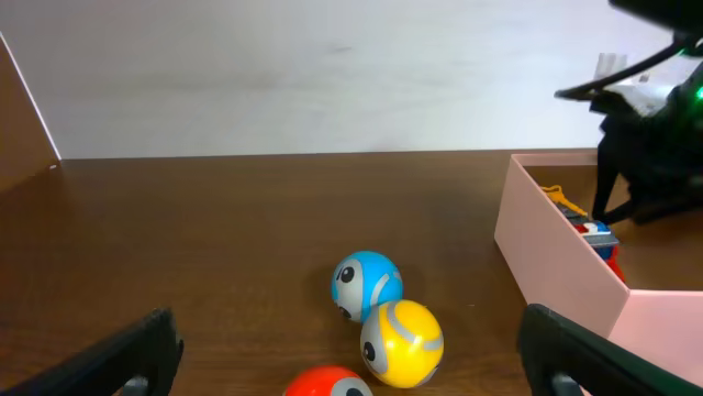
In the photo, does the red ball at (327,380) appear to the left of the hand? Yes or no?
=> Yes.
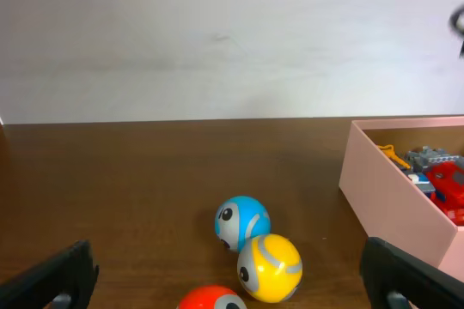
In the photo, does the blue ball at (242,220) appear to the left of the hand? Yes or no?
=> No.
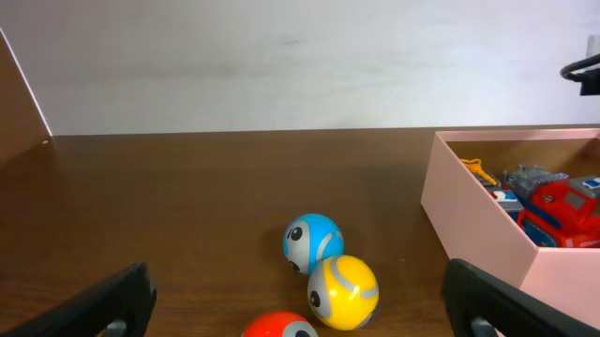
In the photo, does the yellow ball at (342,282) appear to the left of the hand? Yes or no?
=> No.
